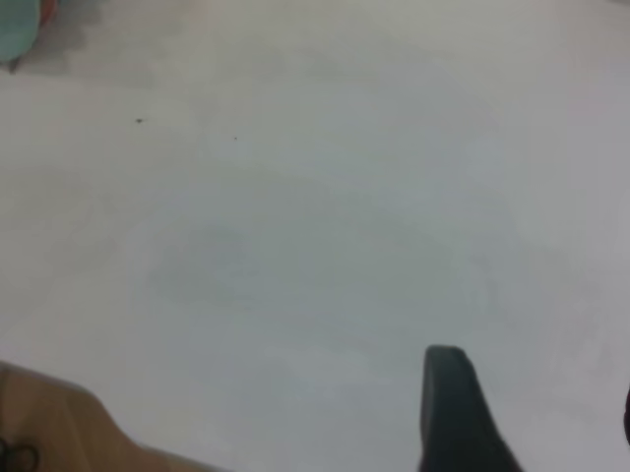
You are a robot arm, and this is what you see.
Please estimate how far the surface at (511, 445) lies from the surface at (354, 55). I need it in millimeters. Roughly is fine.
400 mm
Range to the surface at (354, 55)? I need it in millimeters. Roughly is fine.
619 mm
In this picture, how far from the camera is the surface at (339, 280)? I need it in millimeters. Roughly is fine.
482 mm
Estimate how far from the lens the surface at (203, 101) is. I need it in millimeters. Roughly is fine.
579 mm
farther from camera: the surface at (551, 73) than the surface at (617, 418)?
yes
The surface at (41, 206) is further than the surface at (511, 445) by how much? I need it in millimeters. Roughly is fine.
90 mm
